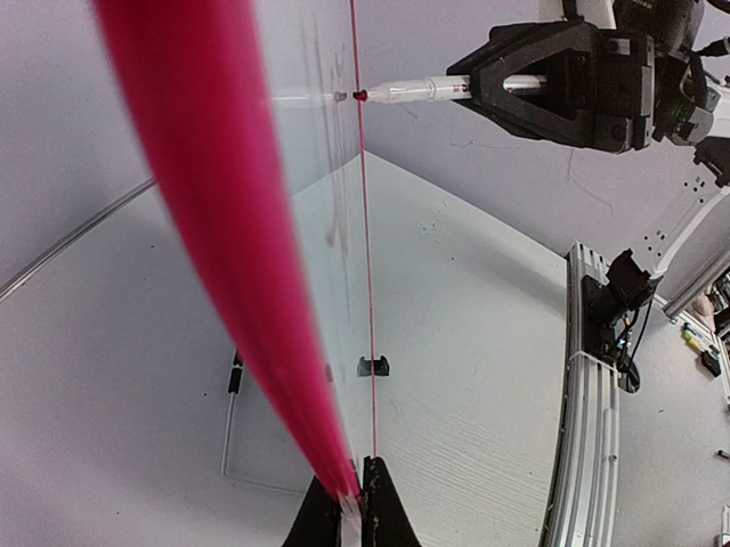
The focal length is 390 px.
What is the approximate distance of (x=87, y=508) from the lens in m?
0.248

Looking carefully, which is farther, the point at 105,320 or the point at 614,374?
the point at 614,374

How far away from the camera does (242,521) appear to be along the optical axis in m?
0.290

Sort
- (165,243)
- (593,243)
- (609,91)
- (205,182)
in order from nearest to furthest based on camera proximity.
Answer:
(205,182)
(609,91)
(165,243)
(593,243)

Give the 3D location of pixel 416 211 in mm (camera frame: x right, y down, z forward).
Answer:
(104, -93, 647)

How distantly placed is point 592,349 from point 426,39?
632 millimetres

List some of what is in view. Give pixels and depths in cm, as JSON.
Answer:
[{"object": "marker", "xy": [422, 87], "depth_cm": 14.0}]

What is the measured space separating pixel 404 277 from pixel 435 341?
105 millimetres

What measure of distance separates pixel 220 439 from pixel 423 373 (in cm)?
24.3

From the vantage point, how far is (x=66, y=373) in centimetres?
32.0

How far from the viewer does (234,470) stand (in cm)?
31.8

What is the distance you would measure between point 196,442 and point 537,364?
44.7cm

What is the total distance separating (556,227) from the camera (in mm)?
680

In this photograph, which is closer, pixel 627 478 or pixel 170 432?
pixel 170 432

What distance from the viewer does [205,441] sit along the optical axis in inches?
12.87

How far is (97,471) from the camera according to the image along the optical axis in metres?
0.273

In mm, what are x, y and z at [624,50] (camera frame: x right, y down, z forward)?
(138, -111, 145)

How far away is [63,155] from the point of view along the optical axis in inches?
15.61
